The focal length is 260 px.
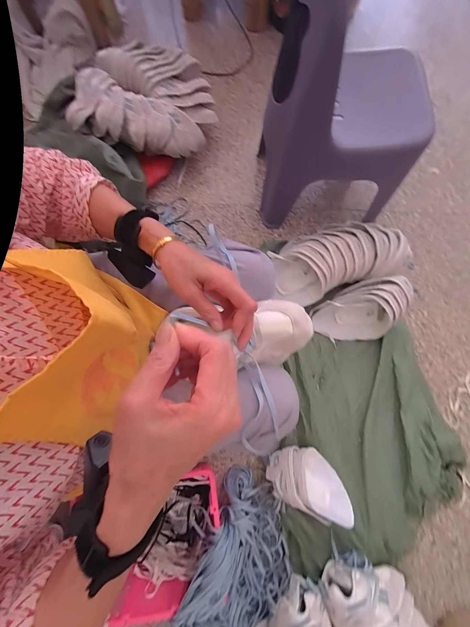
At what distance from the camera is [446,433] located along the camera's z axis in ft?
2.579

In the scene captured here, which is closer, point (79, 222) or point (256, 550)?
point (79, 222)

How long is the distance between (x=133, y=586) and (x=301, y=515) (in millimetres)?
486

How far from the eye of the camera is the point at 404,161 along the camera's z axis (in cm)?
63.8

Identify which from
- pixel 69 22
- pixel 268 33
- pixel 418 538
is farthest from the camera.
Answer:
pixel 268 33

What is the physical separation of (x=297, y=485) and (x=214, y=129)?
1.173m

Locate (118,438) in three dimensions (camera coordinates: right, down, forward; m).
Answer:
(-0.074, 0.080, 0.168)

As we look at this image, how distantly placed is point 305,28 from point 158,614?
4.093 ft

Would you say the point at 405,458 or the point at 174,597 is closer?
the point at 174,597

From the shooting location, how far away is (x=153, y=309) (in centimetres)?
42.0

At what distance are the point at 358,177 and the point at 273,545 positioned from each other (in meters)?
1.037

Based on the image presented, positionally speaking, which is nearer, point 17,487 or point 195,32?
point 17,487

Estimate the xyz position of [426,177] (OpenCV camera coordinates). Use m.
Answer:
(0.752, -0.531, 1.029)

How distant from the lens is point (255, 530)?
742 mm

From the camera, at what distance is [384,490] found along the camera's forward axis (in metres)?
0.772

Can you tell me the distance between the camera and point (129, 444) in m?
0.167

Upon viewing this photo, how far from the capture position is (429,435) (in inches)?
30.33

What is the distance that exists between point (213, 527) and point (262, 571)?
0.723 feet

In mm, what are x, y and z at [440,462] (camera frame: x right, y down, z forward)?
(588, 427, 751)

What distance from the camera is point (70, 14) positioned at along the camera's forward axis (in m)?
0.864

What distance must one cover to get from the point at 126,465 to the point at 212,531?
667mm

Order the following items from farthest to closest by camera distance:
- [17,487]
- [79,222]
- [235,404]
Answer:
[79,222]
[17,487]
[235,404]

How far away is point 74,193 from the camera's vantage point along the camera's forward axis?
0.327 metres
